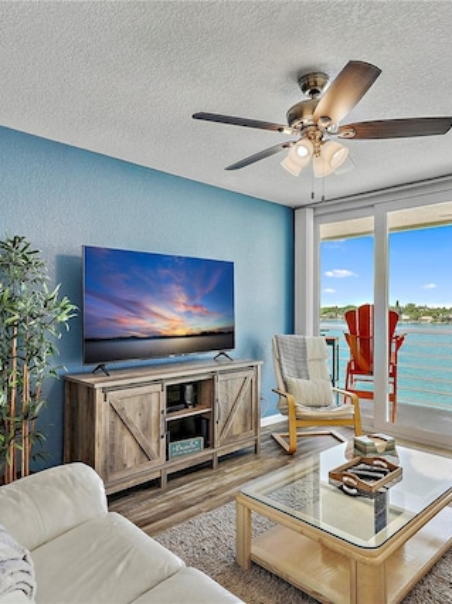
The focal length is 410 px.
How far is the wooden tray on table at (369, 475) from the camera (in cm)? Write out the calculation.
Edges: (328, 475), (402, 475)
True span ≈ 38.2 cm
Apparent span = 402 - 328 = 74 px
Depth = focal length × true span / apparent span = 410 × 38.2 / 74 = 211.6 cm
